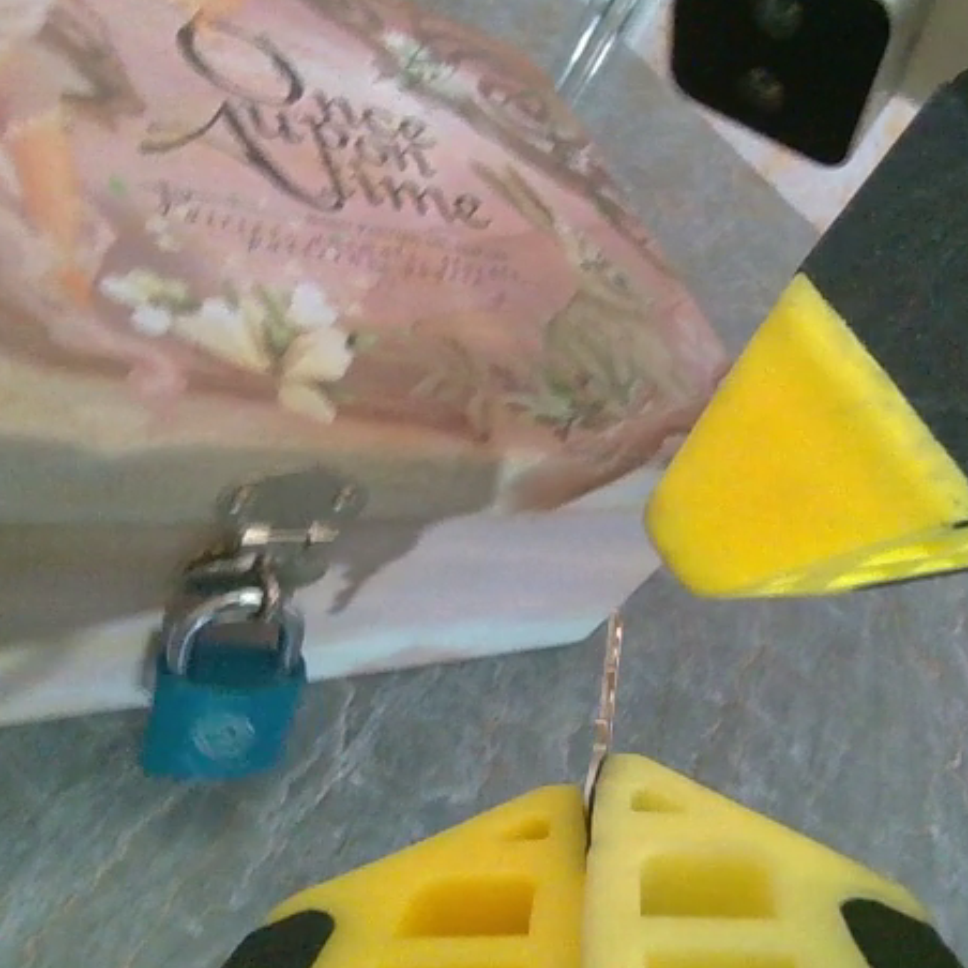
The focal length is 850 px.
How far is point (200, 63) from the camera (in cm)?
16.8
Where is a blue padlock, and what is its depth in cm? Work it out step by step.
Position in the image: (225, 699)
Edge pixels: (154, 672), (298, 697)
Size in pixels = sqrt((298 - 154)^2 + (697 - 672)^2) = 146 px
Actual size: about 2.4 cm
Distance = focal length * actual size / size in pixels = 850 * 2.4 / 146 = 14.0 cm
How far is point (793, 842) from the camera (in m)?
0.073
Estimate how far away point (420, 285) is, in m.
0.161
